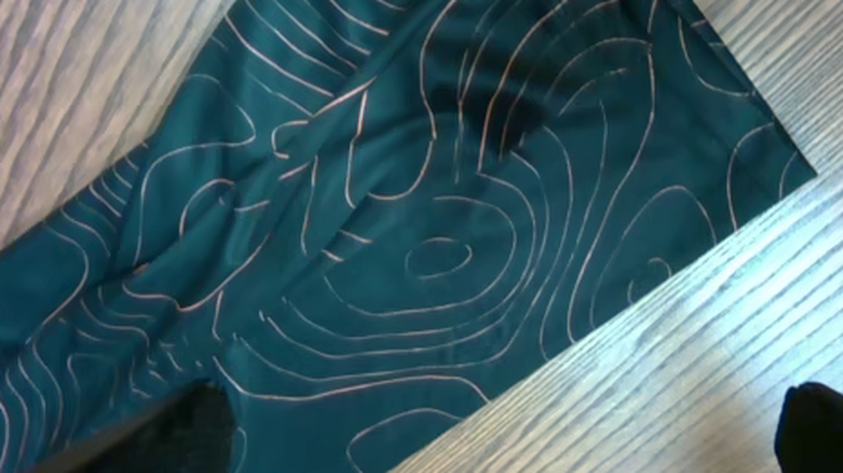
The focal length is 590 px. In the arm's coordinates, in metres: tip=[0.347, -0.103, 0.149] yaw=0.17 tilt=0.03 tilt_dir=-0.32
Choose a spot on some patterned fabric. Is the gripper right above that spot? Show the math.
Patterned fabric: at (470, 136)
Going straight down, the gripper lands at: (498, 128)
Offset right in the image ≈ -0.011 m
Offset up in the image ≈ -0.004 m
Image right, in the arm's axes = (cos(yaw), sin(yaw)) = (cos(0.17), sin(0.17)) = (0.986, 0.169)
Image up, in the arm's axes = (-sin(yaw), cos(yaw)) = (-0.169, 0.986)
Move = offset right * image right + offset up * image up = -0.011 * (0.986, 0.169) + (-0.004) * (-0.169, 0.986) = (-0.010, -0.006) m
Target = tip + move = (0.347, -0.103) + (-0.010, -0.006) = (0.337, -0.109) m
Distance to move = sqrt((-0.010)^2 + (-0.006)^2) = 0.012 m
Lined up (within 0.02 m)? 0.012 < 0.02, so yes
